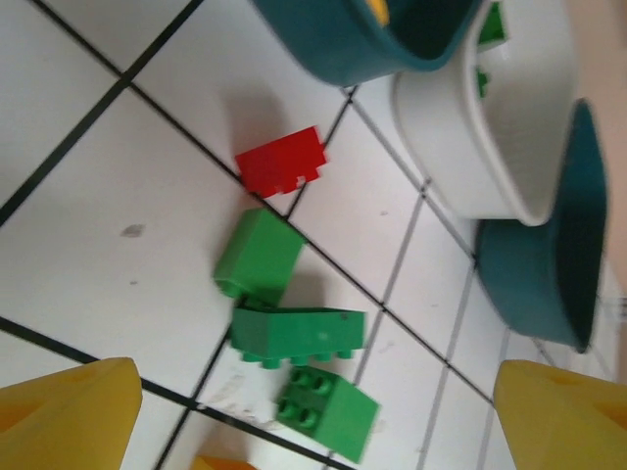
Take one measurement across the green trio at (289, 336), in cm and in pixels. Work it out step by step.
Actual size ≈ 6.9 cm
Edge pixels: (230, 336), (364, 338)
Size in pixels = √((364 - 230)² + (338 - 336)²) = 134 px
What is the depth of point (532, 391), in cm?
8.0
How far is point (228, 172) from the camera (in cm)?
19.0
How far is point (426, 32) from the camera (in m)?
0.24
